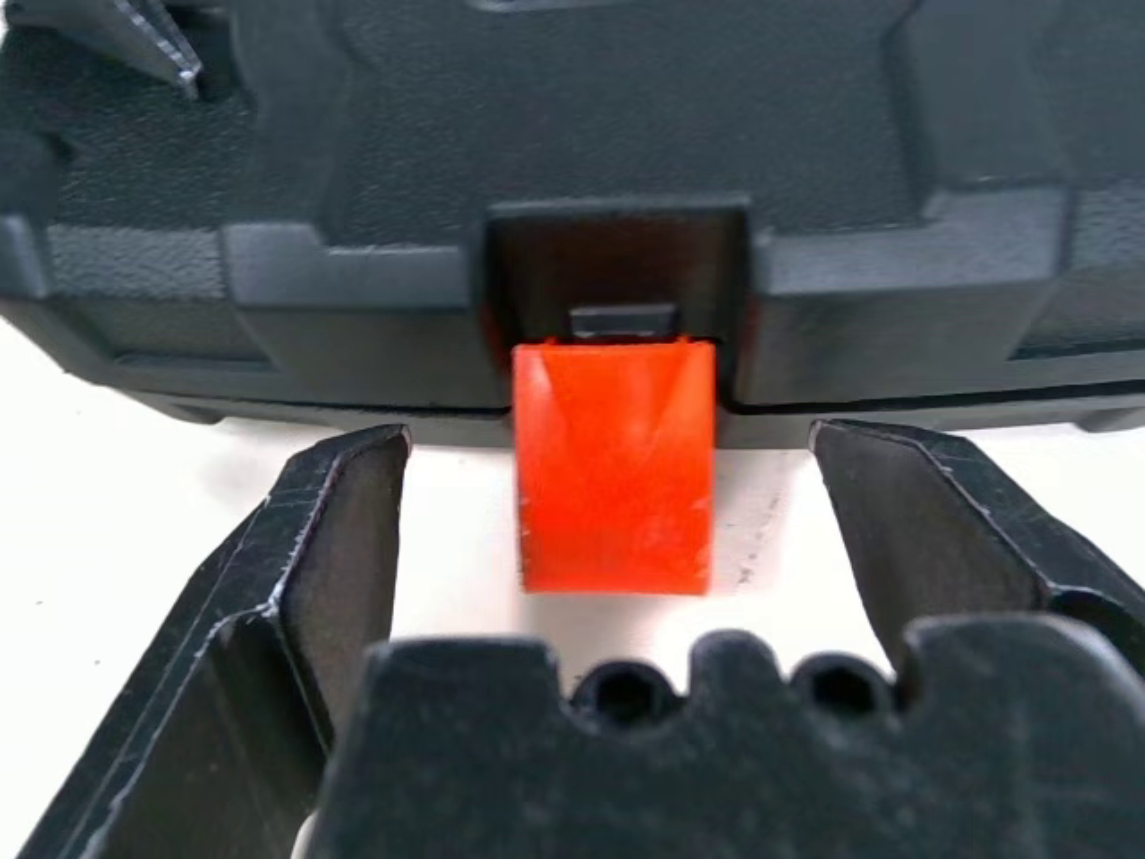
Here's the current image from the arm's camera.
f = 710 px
The orange latch is approximately 2.7 centimetres in width.
From the lens, the orange latch is about 9.7 centimetres away.
